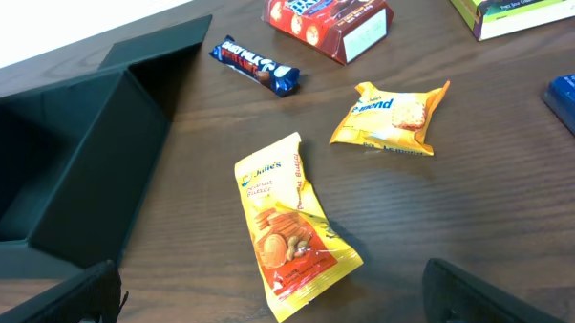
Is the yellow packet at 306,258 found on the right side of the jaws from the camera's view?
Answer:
Yes.
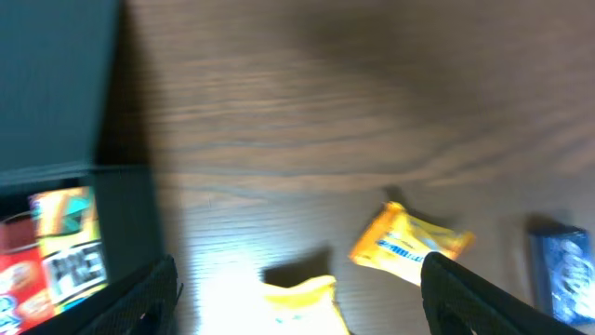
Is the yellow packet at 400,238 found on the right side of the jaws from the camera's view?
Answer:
Yes.
